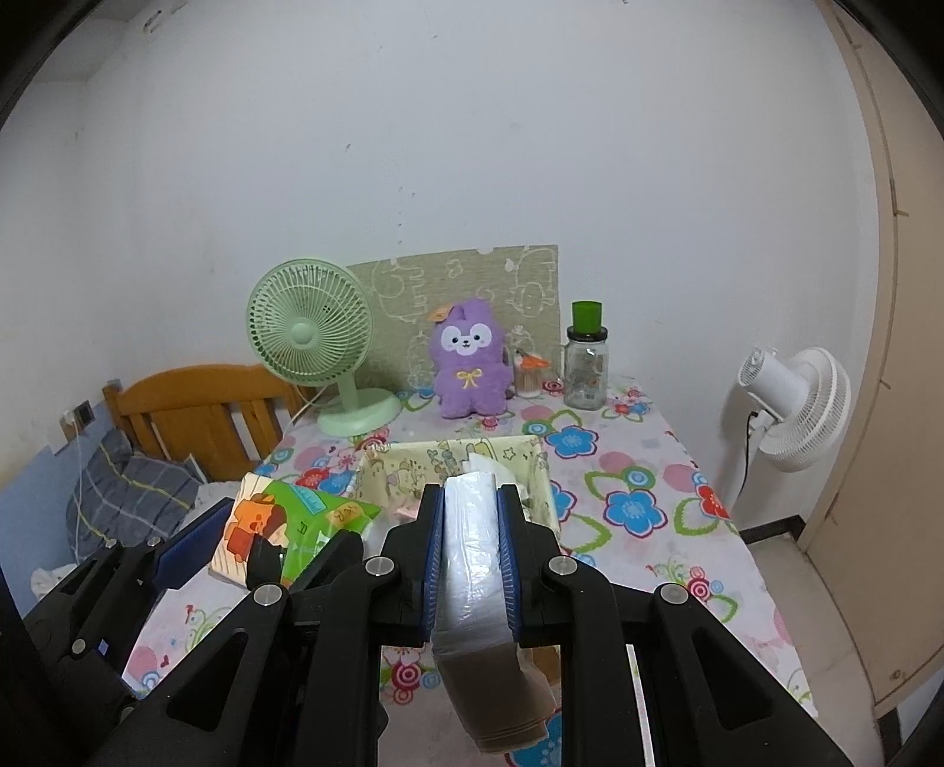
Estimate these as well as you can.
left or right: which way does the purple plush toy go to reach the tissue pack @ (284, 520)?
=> Left.
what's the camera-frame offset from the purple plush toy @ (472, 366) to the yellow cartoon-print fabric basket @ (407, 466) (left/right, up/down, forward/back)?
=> Left: 7.7 centimeters, then down: 13.7 centimeters, then back: 21.6 centimeters.
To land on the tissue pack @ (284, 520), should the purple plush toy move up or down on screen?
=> Down.
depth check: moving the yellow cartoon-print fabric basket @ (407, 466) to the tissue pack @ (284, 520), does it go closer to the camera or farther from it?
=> Closer.
